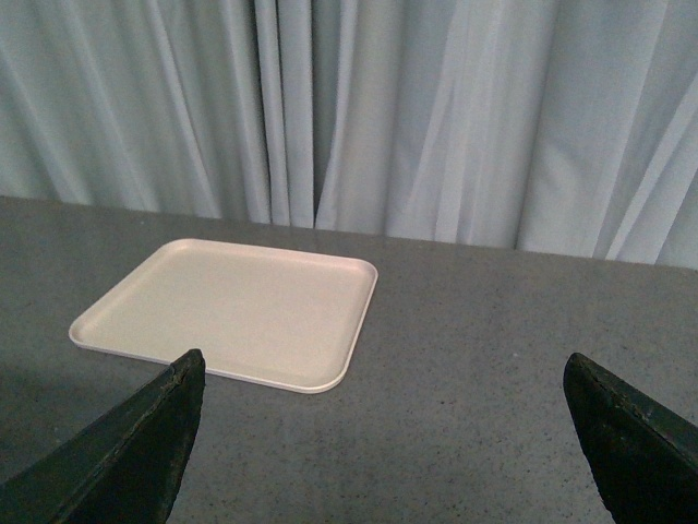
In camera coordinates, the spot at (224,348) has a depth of 45.1cm.
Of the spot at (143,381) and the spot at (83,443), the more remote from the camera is the spot at (143,381).
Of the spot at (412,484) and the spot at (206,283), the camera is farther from the spot at (206,283).
